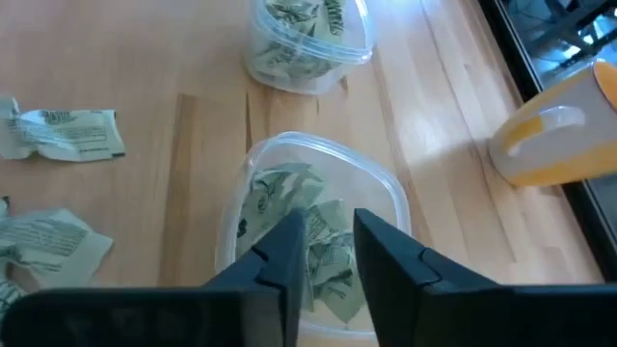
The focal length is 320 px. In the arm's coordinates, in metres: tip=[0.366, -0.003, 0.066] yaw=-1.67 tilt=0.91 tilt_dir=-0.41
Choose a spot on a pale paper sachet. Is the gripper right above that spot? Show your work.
Pale paper sachet: pixel (69, 135)
Spot straight below the gripper: (271, 270)
Error right in the image ≈ -0.112 m
Error up in the image ≈ 0.054 m
Image right, in the arm's axes = (cos(yaw), sin(yaw)) = (cos(-1.67), sin(-1.67)) = (-0.099, -0.995)
Image up, in the arm's axes = (-sin(yaw), cos(yaw)) = (0.995, -0.099)
Move = error right × image right + error up × image up = -0.112 × (-0.099, -0.995) + 0.054 × (0.995, -0.099) = (0.065, 0.106) m
Goal = tip + move = (0.366, -0.003) + (0.065, 0.106) = (0.431, 0.103) m
Distance to move = √(0.065² + 0.106²) = 0.124 m
Lined up (within 0.02 m)? 0.124 ≥ 0.02, so no
